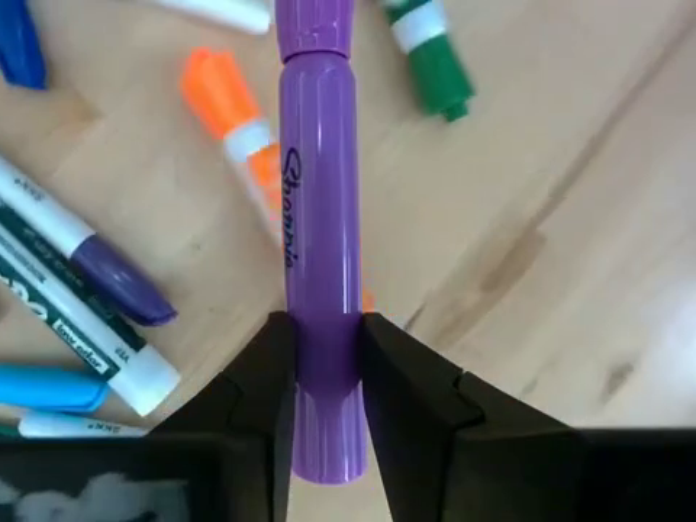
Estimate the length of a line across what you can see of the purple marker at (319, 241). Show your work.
Actual size ~ 1.6 cm
Edge pixels: (284, 242), (358, 240)
Size in the image = sqrt((358 - 284)**2 + (242 - 240)**2) = 74 px
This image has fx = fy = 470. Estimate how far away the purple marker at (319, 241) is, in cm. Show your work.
Depth = focal length * actual size / size in the image = 470 * 1.6 / 74 = 10.2 cm
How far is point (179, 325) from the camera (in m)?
0.165
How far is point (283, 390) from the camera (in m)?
0.072
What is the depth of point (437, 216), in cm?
17.7
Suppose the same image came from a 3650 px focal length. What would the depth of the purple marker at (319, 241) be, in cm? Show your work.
Depth = focal length * actual size / size in the image = 3650 * 1.6 / 74 = 78.9 cm
